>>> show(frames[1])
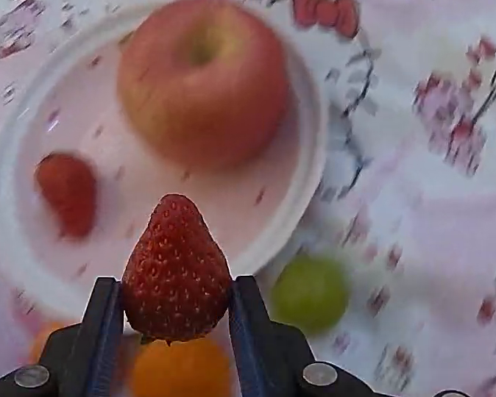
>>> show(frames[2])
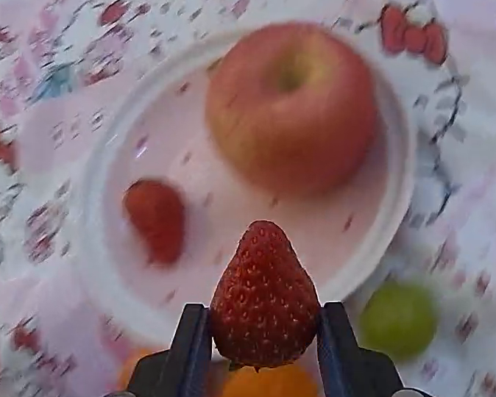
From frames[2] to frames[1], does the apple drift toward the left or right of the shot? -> Left.
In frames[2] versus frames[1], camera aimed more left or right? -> Left.
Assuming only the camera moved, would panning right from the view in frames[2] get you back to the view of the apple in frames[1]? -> Yes.
